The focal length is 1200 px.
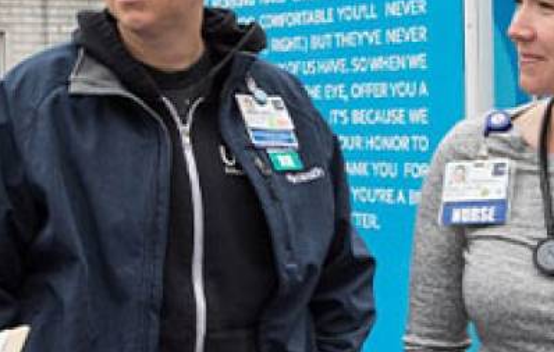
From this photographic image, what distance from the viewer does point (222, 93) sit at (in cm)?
237

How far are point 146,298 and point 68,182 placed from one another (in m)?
0.26

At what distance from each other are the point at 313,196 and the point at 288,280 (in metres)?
0.23

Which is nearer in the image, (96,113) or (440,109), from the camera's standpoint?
(96,113)

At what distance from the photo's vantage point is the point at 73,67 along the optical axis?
7.47 ft

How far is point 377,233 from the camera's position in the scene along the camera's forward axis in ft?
12.9

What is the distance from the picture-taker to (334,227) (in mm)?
2539

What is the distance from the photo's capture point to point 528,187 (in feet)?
7.09

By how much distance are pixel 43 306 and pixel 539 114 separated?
0.99 metres

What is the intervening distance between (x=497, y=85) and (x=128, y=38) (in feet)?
5.15

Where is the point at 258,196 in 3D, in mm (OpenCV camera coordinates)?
(-36, 40, 2283)

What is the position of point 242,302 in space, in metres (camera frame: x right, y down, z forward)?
(-0.06, 0.24, 2.25)

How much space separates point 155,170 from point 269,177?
25cm

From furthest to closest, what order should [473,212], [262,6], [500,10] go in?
[262,6] → [500,10] → [473,212]

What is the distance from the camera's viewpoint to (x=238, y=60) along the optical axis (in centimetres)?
243

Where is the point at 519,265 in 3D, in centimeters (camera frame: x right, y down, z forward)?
(42, 16, 209)

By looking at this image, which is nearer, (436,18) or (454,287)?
(454,287)

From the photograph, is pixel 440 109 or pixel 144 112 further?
pixel 440 109

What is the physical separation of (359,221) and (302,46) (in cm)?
65

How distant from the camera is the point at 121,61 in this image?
2.24m

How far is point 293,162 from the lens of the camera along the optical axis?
2381mm

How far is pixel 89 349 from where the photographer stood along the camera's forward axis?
2.14m

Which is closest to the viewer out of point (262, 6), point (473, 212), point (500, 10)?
point (473, 212)
